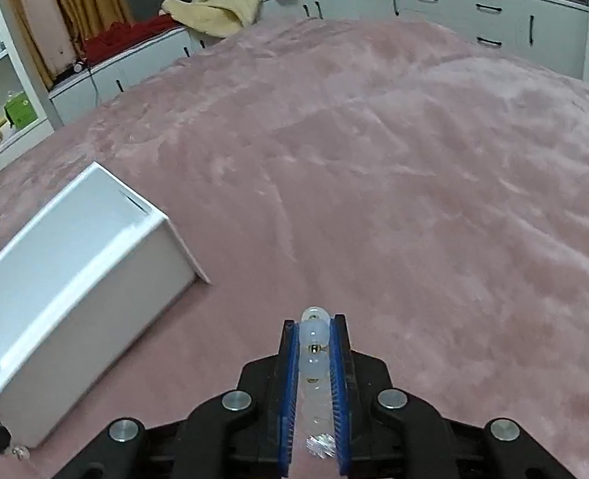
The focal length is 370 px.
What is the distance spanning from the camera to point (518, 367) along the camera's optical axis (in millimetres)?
230

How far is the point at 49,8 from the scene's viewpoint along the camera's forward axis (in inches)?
44.94

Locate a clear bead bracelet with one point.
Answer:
[314,346]

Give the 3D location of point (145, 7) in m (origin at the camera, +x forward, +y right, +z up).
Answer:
(1.765, -0.940, 1.409)

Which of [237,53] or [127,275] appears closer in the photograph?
[127,275]

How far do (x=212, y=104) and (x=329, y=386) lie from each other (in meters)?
0.571

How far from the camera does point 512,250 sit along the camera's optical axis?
0.304 meters

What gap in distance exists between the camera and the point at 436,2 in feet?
4.669

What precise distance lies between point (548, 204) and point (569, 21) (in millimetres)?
1268

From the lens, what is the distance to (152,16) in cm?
181.6

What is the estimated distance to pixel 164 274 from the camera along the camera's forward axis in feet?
1.095

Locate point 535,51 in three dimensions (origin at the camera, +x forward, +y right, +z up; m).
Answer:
(1.145, 1.012, 0.802)

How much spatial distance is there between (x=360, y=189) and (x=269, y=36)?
79.3 cm

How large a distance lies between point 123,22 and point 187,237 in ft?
5.776

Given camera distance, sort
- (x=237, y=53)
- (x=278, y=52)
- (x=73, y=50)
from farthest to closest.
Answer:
(x=73, y=50), (x=237, y=53), (x=278, y=52)

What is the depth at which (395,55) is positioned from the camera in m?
0.616

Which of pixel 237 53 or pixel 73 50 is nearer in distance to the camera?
pixel 237 53

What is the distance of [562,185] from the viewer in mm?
338
